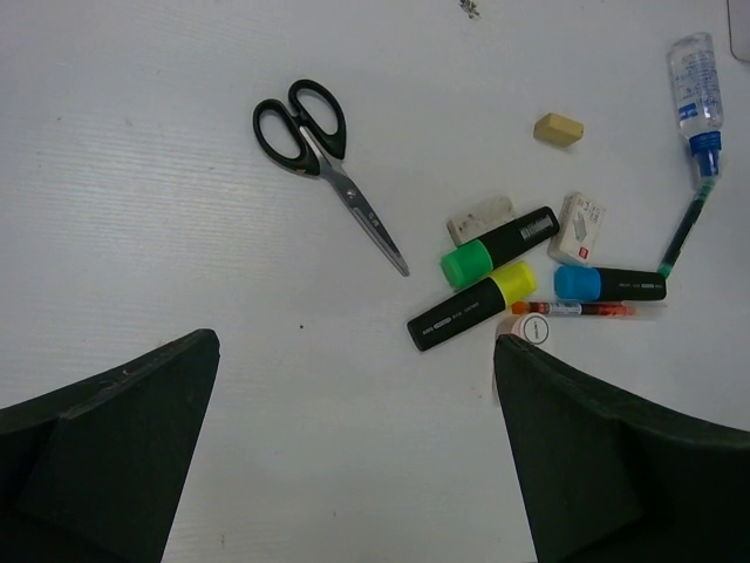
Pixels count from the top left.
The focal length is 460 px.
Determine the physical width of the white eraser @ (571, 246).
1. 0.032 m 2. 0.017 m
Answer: 1
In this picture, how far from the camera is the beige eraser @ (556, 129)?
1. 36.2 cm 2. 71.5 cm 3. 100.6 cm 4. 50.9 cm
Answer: 1
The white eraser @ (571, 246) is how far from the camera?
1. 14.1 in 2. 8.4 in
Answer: 1
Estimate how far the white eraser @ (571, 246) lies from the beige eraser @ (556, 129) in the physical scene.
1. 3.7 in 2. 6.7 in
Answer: 1
